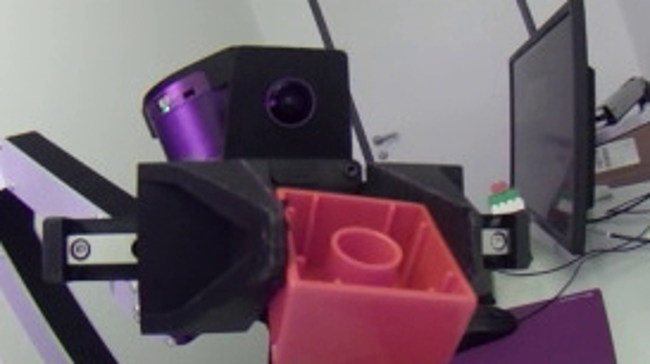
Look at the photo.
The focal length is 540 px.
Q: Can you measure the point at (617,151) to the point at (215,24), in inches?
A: 75.3in
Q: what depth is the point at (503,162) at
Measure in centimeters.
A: 258.0cm
